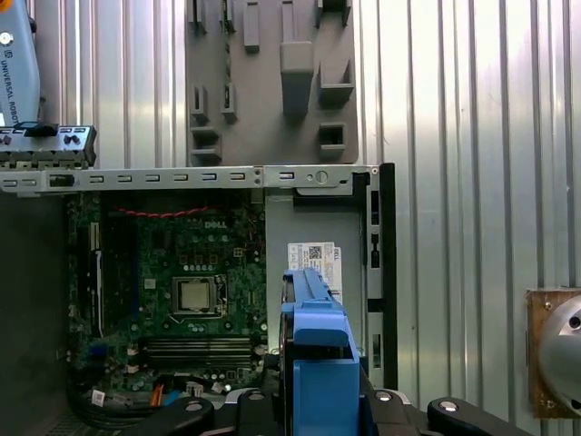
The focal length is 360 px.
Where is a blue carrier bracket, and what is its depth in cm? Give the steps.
Pixel: (325, 359)
Edge pixels: (294, 354), (356, 350)
Apparent size = √((356 - 294)² + (354 - 350)²) = 62 px
Actual size ≈ 1.9 cm
Distance from the camera = focal length × actual size / apparent size = 360 × 1.9 / 62 = 11.0 cm
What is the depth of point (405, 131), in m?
0.447
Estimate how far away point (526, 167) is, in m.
0.446
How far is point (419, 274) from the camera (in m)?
0.446
